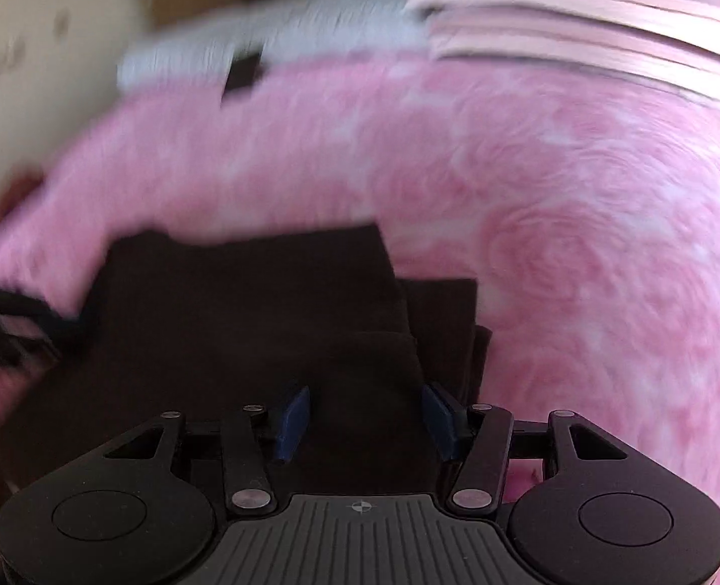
Is it the case that pixel (479, 459) lies farther from the camera than pixel (75, 100)? True or false?
=> false
Say the depth of pixel (628, 70).
=> 40 centimeters
Give the 3D distance separating pixel (97, 48) and pixel (140, 12).
=> 34 centimeters
